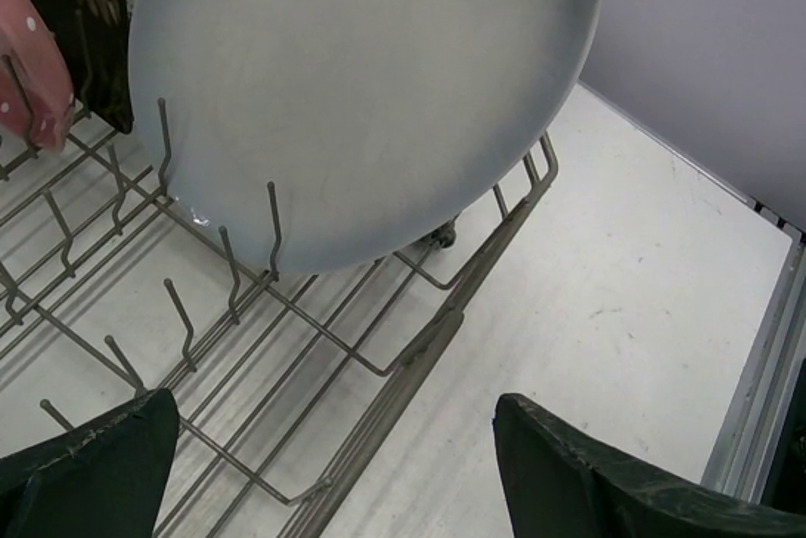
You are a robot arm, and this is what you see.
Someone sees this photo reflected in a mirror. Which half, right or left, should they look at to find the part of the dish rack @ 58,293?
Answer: right
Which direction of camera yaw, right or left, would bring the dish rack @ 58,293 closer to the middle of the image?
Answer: left
